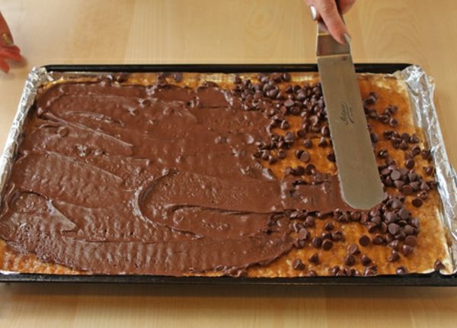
the offset spatula camera distance (cm):
73
distance from camera to the surface at column 410, row 165 (cm):
74
distance from camera to the surface at column 363, row 191 (cm):
69
